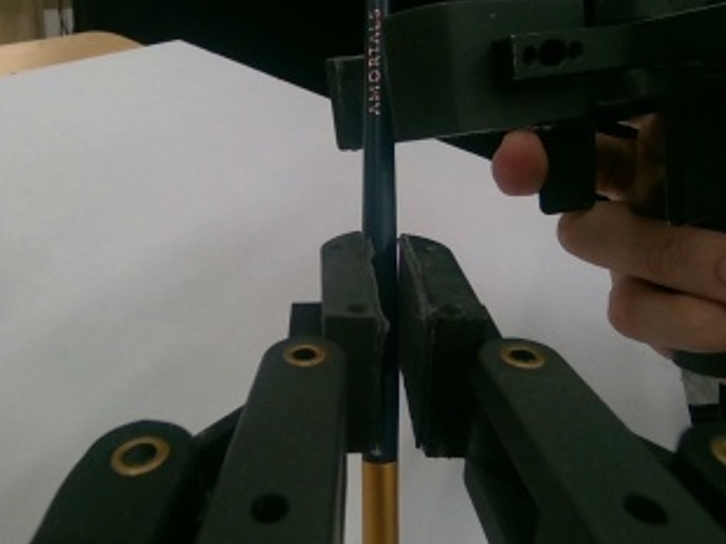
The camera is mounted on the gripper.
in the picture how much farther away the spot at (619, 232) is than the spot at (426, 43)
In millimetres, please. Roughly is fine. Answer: 54 mm
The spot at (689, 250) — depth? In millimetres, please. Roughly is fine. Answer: 144 mm
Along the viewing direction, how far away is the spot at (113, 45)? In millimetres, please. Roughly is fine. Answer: 520 mm
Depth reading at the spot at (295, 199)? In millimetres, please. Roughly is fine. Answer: 332 mm
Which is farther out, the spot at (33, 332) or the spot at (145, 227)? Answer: the spot at (145, 227)
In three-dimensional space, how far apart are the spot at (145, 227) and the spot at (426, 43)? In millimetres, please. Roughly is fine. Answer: 210 mm
